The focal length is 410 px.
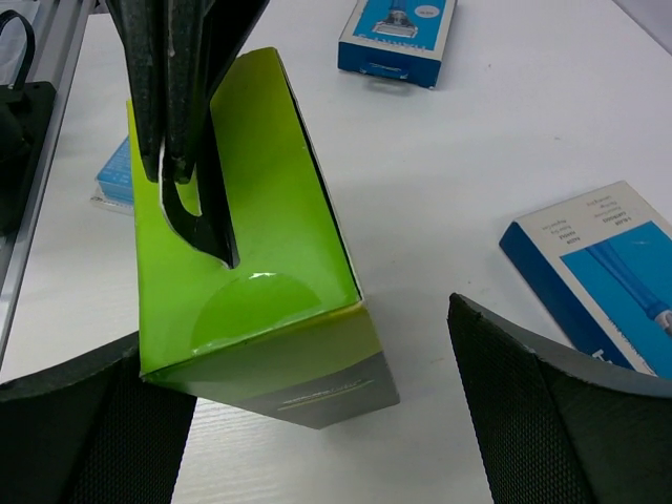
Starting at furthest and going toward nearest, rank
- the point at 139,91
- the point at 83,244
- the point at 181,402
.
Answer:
1. the point at 83,244
2. the point at 181,402
3. the point at 139,91

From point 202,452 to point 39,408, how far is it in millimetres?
217

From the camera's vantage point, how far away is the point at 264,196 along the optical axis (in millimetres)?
100

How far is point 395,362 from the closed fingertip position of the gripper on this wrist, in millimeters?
155

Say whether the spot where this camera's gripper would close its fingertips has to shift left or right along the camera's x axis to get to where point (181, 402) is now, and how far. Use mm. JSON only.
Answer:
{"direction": "left", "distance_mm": 45}

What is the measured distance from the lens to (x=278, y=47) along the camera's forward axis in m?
0.492

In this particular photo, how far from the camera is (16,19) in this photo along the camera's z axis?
19.94 inches

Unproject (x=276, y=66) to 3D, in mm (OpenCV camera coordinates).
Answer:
(-17, -56, 124)

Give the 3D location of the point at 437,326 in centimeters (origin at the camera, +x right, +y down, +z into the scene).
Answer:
(7.6, 5.4, 30.1)

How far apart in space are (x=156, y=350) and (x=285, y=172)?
51mm

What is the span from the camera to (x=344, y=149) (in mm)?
399

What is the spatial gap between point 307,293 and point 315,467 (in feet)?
0.685

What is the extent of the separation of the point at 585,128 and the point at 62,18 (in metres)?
0.637

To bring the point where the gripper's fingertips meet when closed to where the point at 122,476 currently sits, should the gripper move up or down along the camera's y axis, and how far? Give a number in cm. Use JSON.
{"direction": "down", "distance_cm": 2.9}

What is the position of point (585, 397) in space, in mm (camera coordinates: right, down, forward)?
(45, 26, 73)

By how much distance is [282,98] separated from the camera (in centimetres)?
11.7

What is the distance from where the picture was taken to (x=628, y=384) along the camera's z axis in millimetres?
73

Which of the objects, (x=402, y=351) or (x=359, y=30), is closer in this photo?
(x=402, y=351)

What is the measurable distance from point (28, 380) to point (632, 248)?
1.170 ft

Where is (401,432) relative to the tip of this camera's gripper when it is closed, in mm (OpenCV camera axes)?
(45, 94, 113)

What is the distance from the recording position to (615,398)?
66 millimetres

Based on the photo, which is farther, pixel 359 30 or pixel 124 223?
pixel 359 30

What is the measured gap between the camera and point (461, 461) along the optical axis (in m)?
0.253

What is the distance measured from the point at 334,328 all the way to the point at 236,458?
0.211 m

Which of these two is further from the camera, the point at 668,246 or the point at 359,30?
the point at 359,30

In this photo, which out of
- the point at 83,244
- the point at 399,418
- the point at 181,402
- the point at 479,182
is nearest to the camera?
the point at 181,402

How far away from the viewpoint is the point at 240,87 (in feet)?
0.398
